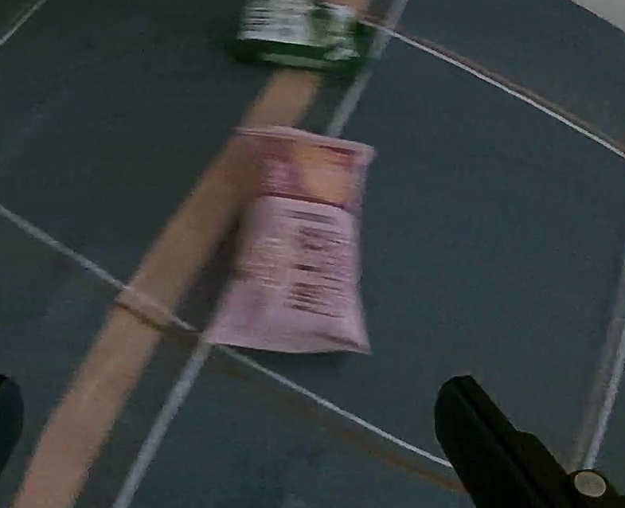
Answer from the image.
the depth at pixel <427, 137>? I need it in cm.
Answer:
26.9 cm.
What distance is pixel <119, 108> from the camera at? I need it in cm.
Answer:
25.5 cm.
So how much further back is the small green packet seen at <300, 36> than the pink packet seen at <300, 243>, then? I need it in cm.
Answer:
6.0 cm.
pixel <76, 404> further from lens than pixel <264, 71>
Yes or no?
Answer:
No.
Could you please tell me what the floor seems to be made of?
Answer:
Dark tiles with pale grout
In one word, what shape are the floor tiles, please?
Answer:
Rectangular
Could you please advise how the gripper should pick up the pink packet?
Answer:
Grip it gently across its narrow middle so that the contents aren't crushed.
